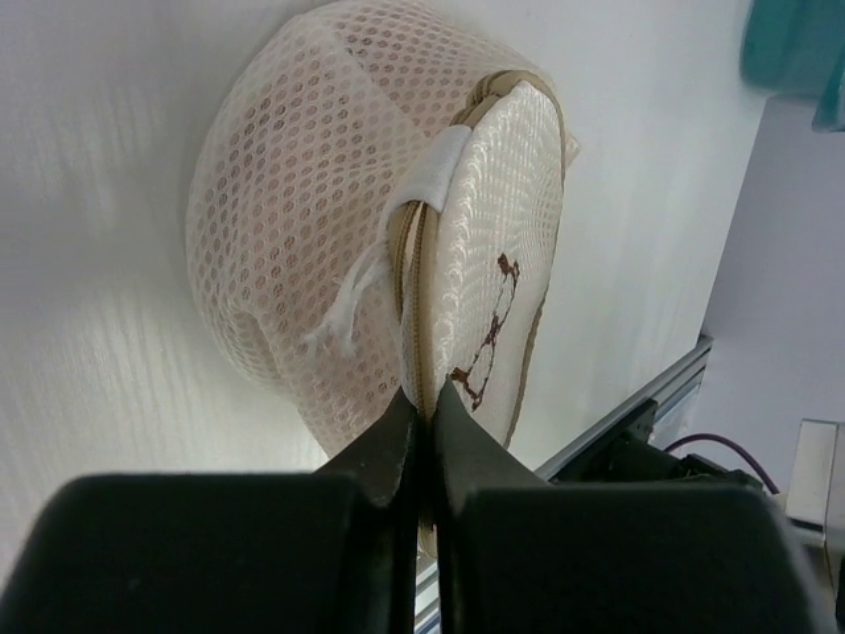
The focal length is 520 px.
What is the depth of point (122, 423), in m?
0.168
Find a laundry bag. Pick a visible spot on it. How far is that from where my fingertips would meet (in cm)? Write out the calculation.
Where the fingertips would meet: pixel (424, 384), depth ≈ 14.9 cm
Laundry bag: pixel (391, 155), depth ≈ 15.2 cm
Ahead = object depth - fingertip depth = 15.2 - 14.9 = 0.3 cm
Right of the fingertips ≈ -1.0 cm
Down from the fingertips ≈ -6.7 cm
Straight-line distance = √(ahead² + right² + down²) = √(0.3² + (-1.0)² + (-6.7)²) = 6.8 cm
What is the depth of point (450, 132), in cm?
12.9
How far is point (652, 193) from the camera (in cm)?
41.9
